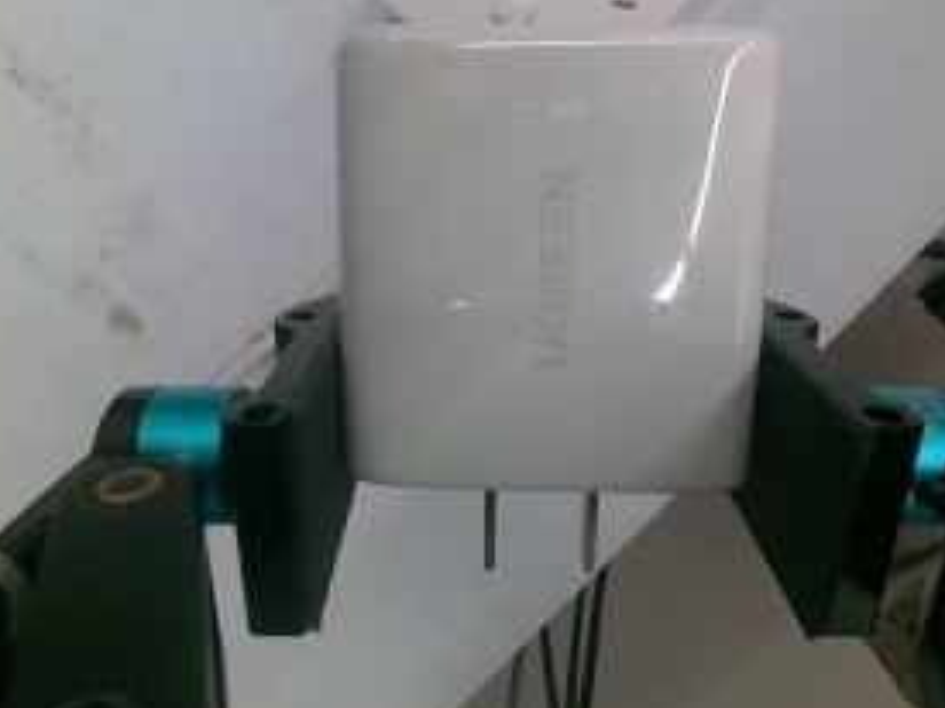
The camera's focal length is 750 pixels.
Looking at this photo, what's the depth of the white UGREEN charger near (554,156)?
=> It's roughly 8.9 cm from the lens.
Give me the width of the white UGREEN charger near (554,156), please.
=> About 5.2 cm, judging by the image.
